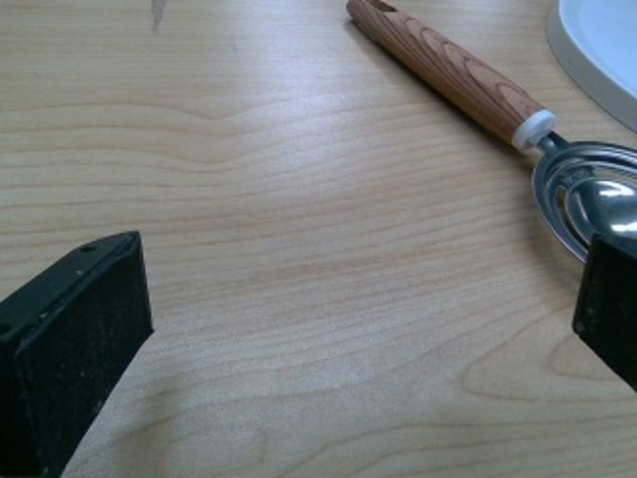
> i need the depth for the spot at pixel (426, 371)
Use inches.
4.6 inches from the camera.
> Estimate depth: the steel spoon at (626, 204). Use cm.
Roughly 15.2 centimeters.
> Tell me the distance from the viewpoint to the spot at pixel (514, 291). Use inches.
It's 5.4 inches away.
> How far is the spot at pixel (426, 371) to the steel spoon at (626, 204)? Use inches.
That's roughly 3.9 inches.
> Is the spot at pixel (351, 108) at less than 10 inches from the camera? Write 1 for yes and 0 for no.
1
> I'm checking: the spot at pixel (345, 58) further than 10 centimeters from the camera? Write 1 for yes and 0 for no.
1
